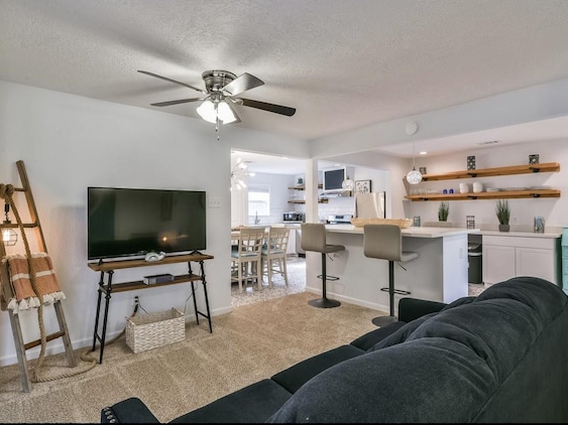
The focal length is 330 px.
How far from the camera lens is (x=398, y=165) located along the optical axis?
6.62m

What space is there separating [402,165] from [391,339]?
5974 mm

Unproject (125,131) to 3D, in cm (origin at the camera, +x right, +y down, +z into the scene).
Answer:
(-159, -81, 327)

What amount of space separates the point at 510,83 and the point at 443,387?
299 cm

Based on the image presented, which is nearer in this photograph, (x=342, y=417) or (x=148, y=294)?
(x=342, y=417)

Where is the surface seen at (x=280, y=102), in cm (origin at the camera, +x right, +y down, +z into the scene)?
(-3, -108, 319)

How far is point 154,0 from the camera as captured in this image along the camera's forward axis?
1669 millimetres

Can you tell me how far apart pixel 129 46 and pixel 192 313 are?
2722mm

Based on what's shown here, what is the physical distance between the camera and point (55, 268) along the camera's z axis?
2925 millimetres

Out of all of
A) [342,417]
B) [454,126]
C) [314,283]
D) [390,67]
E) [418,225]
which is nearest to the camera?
[342,417]

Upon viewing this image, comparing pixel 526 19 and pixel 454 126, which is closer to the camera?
pixel 526 19

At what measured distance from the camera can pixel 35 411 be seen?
198cm

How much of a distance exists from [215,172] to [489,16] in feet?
9.61

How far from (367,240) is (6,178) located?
3.38m

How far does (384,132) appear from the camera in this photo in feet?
12.9

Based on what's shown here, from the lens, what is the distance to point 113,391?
222cm

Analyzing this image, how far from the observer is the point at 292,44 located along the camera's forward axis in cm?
211

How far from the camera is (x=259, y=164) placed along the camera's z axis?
297 inches

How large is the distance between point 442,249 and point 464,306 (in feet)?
8.84

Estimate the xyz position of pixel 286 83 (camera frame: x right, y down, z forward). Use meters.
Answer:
(0.02, -1.09, 2.73)

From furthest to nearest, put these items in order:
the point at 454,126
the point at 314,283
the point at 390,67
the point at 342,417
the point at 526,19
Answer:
1. the point at 314,283
2. the point at 454,126
3. the point at 390,67
4. the point at 526,19
5. the point at 342,417

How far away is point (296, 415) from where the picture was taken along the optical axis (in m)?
0.63

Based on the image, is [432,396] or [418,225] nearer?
[432,396]
